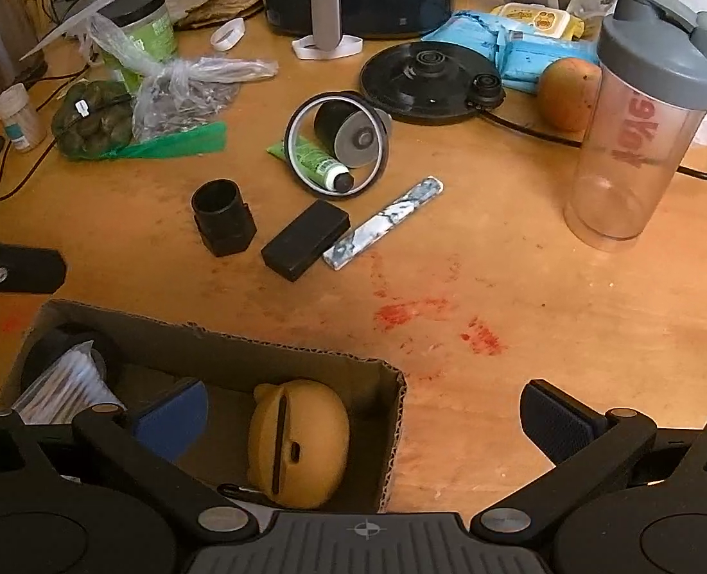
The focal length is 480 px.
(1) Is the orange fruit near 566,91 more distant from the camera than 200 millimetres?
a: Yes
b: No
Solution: a: Yes
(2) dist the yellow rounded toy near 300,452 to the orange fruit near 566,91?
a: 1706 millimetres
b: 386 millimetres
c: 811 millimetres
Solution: b: 386 millimetres
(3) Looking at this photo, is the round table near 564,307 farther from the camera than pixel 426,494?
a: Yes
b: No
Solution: a: Yes
